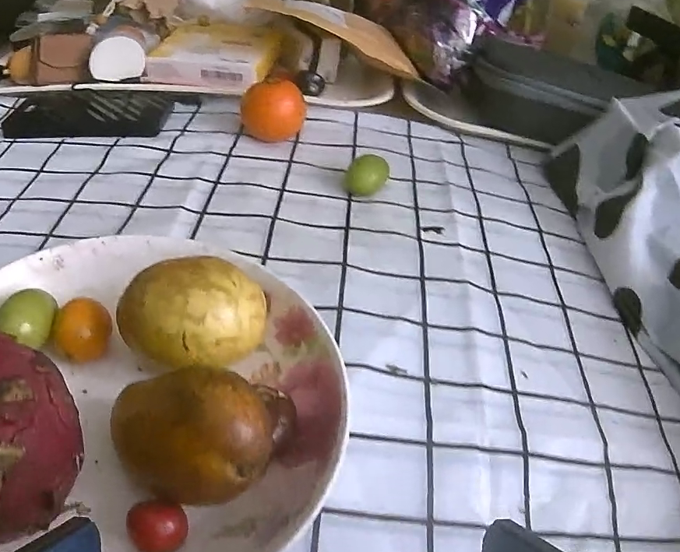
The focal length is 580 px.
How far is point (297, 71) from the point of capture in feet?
1.84

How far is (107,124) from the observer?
17.72 inches

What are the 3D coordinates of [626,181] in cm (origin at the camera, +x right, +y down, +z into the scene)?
(22.3, -8.1, 41.6)

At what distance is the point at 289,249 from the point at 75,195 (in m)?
0.16

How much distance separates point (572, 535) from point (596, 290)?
19.2 cm

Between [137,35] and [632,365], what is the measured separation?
503 millimetres

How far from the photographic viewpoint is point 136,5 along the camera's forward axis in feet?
1.66

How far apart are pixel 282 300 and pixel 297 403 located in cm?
5.2

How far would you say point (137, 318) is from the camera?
0.755ft

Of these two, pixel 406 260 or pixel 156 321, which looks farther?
pixel 406 260

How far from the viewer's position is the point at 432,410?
27.0cm

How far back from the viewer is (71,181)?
1.283ft

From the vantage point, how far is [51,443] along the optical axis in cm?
16.4

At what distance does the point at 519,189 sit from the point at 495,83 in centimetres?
10.4

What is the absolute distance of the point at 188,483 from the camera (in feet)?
0.60

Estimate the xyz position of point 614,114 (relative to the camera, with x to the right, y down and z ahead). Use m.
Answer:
(0.229, -0.143, 0.439)

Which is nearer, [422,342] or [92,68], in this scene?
[422,342]

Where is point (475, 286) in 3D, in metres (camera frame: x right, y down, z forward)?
(0.082, 0.005, 0.349)

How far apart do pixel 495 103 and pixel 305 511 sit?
1.362ft

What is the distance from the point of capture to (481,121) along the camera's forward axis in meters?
0.52

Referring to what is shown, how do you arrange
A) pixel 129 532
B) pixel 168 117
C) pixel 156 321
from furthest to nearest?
pixel 168 117 → pixel 156 321 → pixel 129 532

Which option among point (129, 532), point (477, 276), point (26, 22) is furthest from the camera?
point (26, 22)

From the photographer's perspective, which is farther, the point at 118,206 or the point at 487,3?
the point at 487,3
